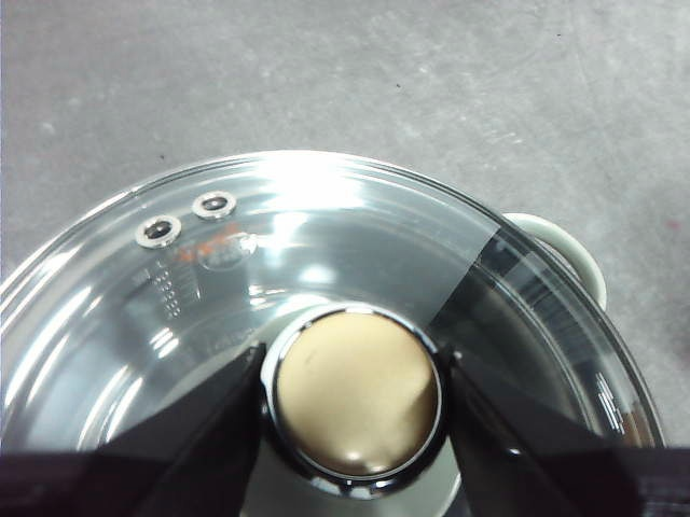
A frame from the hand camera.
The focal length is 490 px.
Give a pixel on the lid, and its distance along the optical axis in meters.
(x=323, y=259), 0.213 m
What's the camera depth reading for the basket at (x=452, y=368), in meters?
I don't see the basket anywhere in the frame.
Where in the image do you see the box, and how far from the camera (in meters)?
No box in view, so I can't say.
Has point (x=233, y=231) got more than 0.35 m of space between it and the camera?
No
